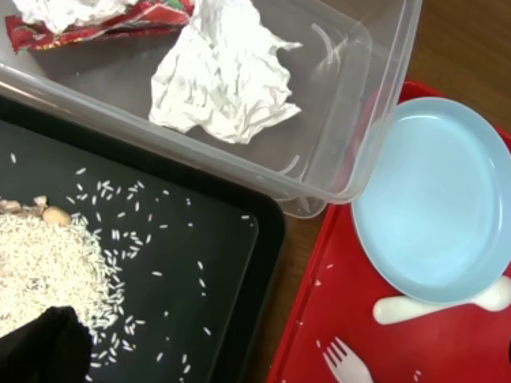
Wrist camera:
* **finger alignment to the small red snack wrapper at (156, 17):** 10.6 centimeters to the left, 3.4 centimeters up.
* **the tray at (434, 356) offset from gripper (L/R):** 12.0 centimeters to the right.
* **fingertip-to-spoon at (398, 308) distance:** 30.8 centimeters.
